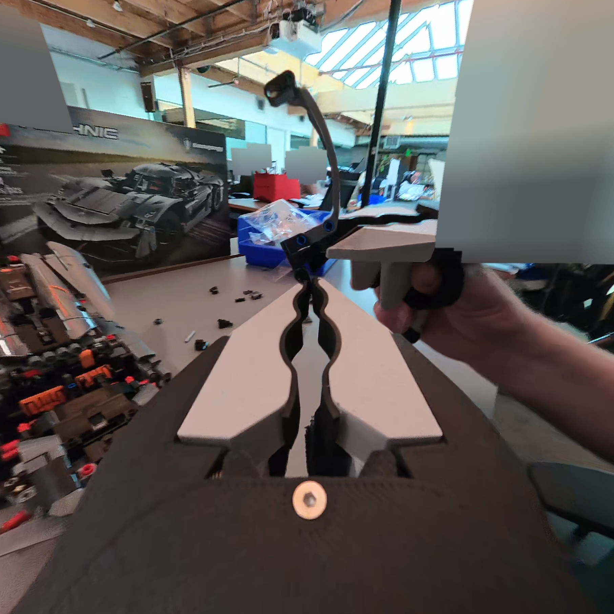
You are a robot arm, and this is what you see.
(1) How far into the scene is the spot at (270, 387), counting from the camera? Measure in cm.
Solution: That's 7.5 cm.
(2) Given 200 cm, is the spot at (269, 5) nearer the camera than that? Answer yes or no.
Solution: No
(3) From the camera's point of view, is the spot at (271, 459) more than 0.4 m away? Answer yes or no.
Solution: No
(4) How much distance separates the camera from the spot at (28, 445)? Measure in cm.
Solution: It's about 15.4 cm away.
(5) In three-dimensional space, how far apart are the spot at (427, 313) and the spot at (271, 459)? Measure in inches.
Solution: Around 7.0 in, point to point.
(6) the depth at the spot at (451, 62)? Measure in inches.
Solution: The spot at (451, 62) sits about 183.9 in away.
